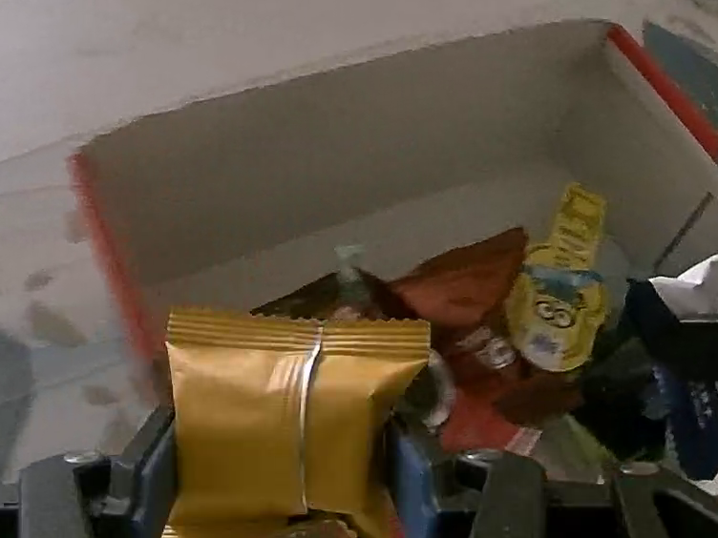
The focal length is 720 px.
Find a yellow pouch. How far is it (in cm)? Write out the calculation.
Position in the image: (282, 406)
Edge pixels: (288, 522), (299, 319)
Size in pixels = √((299 − 288)² + (522 − 319)²) = 203 px
Physical size ≈ 4.0 cm
Distance from the camera = focal length × physical size ÷ size in pixels = 720 × 4.0 ÷ 203 = 14.2 cm
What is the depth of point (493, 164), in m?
0.39
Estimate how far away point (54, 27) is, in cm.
45.4
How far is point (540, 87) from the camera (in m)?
0.35
